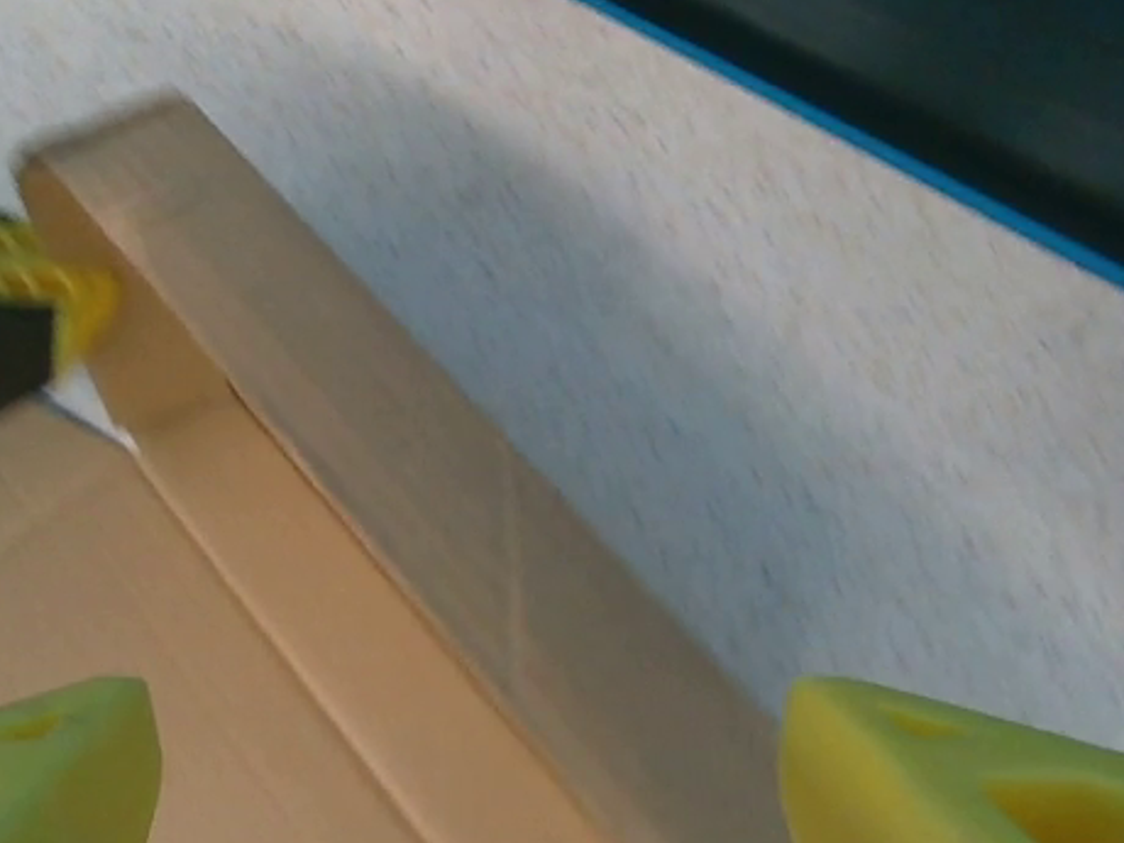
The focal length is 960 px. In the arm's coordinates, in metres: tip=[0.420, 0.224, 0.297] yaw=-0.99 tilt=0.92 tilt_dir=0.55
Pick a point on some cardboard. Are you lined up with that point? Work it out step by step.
Cardboard: at (441, 731)
Where the gripper would land if lowered vertically: (438, 808)
Offset right in the image ≈ 0.001 m
Offset up in the image ≈ 0.026 m
Image right, in the arm's axes = (cos(yaw), sin(yaw)) = (cos(-0.99), sin(-0.99)) = (0.549, -0.836)
Image up, in the arm's axes = (-sin(yaw), cos(yaw)) = (0.836, 0.549)
Move = offset right * image right + offset up * image up = 0.001 * (0.549, -0.836) + 0.026 * (0.836, 0.549) = (0.022, 0.013) m
New position = tip + move = (0.420, 0.224) + (0.022, 0.013) = (0.442, 0.237) m
Distance to move = sqrt(0.022^2 + 0.013^2) = 0.026 m
Lined up (within 0.02 m)? 0.026 >= 0.02, so no
